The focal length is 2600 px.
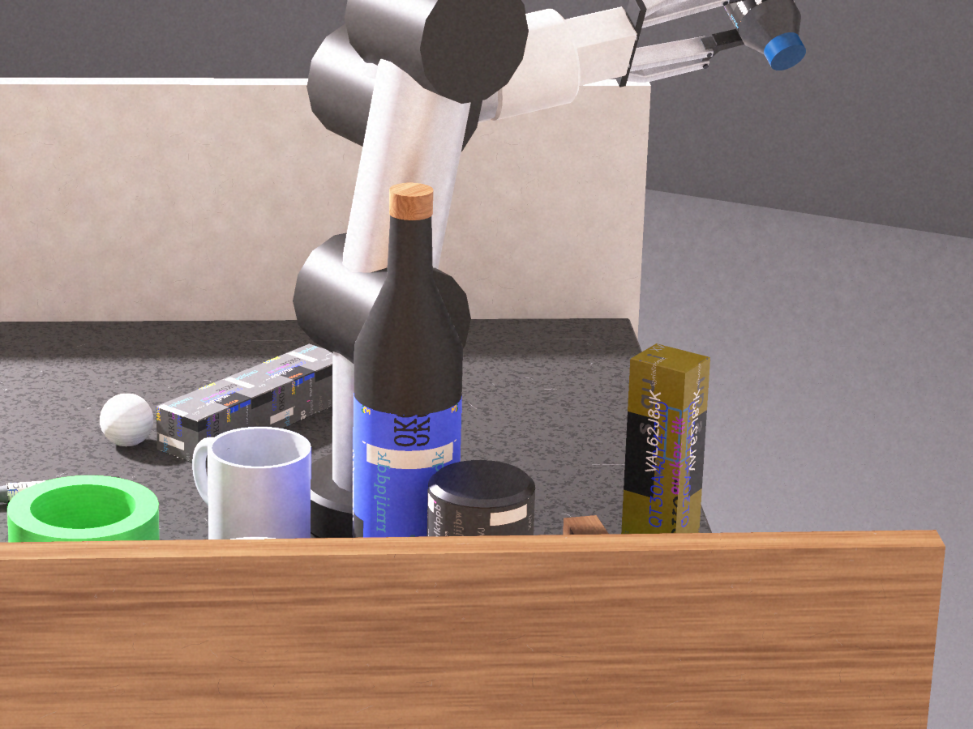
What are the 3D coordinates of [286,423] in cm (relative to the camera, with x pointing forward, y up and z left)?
(214.2, -4.8, 16.5)

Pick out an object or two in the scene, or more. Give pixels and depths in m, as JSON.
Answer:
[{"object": "box", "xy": [248, 400], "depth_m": 2.096}]

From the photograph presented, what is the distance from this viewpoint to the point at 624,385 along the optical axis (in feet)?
7.38

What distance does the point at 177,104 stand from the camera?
2300 mm

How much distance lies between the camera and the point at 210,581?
1.32 metres

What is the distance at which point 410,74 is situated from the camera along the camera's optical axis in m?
1.84

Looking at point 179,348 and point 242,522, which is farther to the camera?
point 179,348

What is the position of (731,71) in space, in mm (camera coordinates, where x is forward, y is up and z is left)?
(4818, 544, -455)

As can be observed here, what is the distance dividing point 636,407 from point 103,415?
47.6cm

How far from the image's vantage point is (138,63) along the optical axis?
5312 millimetres

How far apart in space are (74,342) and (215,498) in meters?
0.47

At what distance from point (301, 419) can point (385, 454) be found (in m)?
0.36

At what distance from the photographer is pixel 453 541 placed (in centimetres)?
134.4

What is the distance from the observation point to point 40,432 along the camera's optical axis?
2.12 m

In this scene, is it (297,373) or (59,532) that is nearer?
(59,532)

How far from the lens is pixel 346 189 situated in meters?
2.34

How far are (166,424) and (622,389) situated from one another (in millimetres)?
408

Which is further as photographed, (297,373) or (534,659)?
(297,373)
